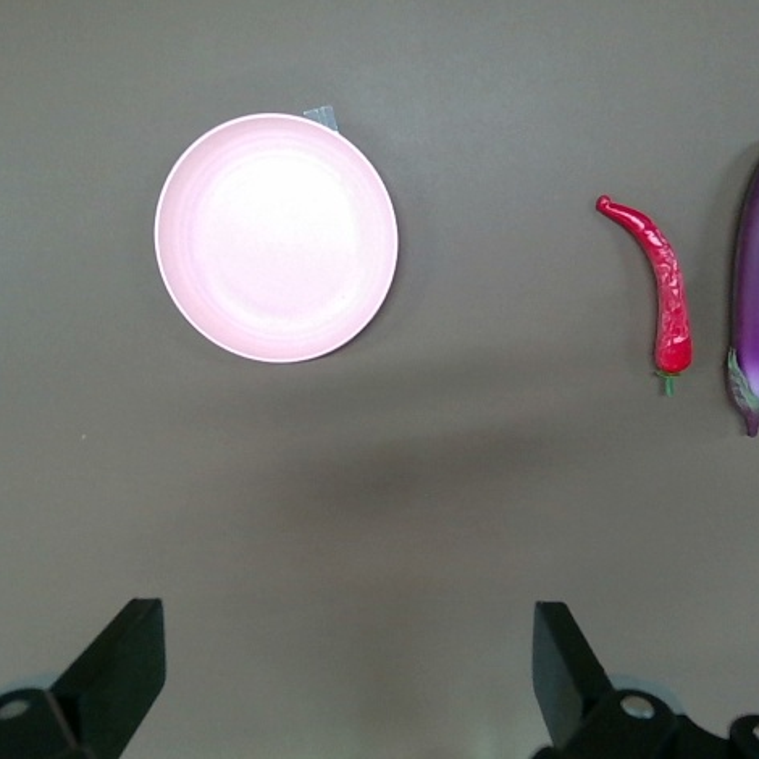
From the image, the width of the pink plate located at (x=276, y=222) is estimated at 0.196 meters.
